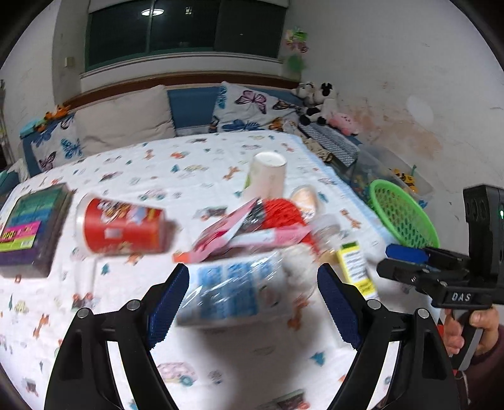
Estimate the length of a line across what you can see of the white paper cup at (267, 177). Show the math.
Physical span ≈ 5.7 cm
Endpoints: (247, 175), (284, 179)
Span in the image = √((284 − 247)² + (179 − 175)²) = 37 px
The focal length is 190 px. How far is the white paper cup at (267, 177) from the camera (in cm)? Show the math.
Distance = focal length × physical span / span in the image = 190 × 5.7 / 37 = 29.3 cm
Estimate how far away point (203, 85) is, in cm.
118.0
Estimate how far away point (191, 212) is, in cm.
30.1
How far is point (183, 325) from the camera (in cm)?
14.8
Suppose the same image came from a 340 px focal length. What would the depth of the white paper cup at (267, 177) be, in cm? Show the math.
Distance = focal length × physical span / span in the image = 340 × 5.7 / 37 = 52.4 cm
